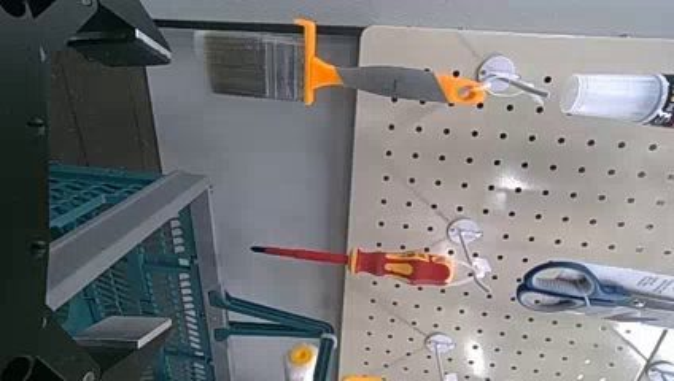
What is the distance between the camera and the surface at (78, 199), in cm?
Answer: I'd estimate 24.5 cm.
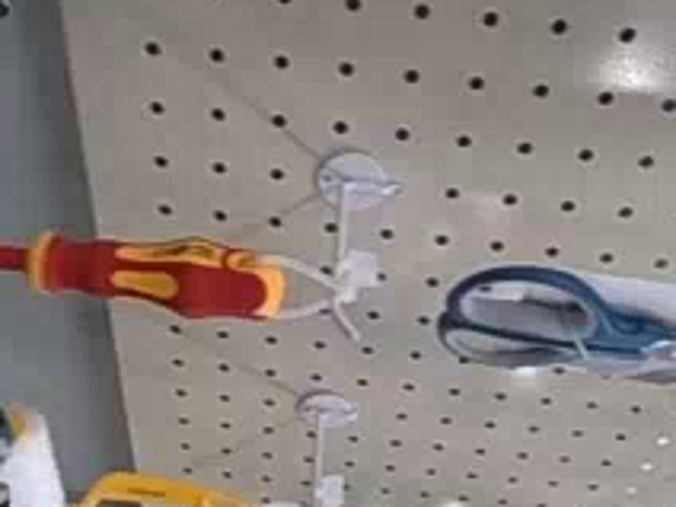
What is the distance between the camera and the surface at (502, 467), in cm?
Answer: I'd estimate 47.8 cm.
